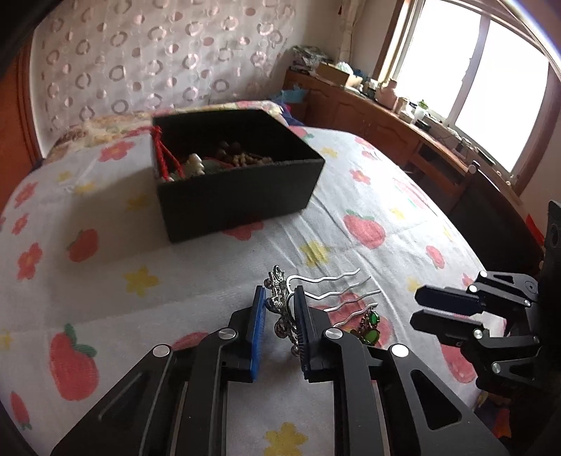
camera to point (x=274, y=74) longer than camera to point (x=459, y=306)? (yes/no)
=> yes
Which is further off, point (x=326, y=404) or point (x=165, y=77)?
=> point (x=165, y=77)
the depth at point (x=356, y=154)?
=> 334 mm
What's the z-distance of point (x=435, y=224) from the camera?
=> 258 mm
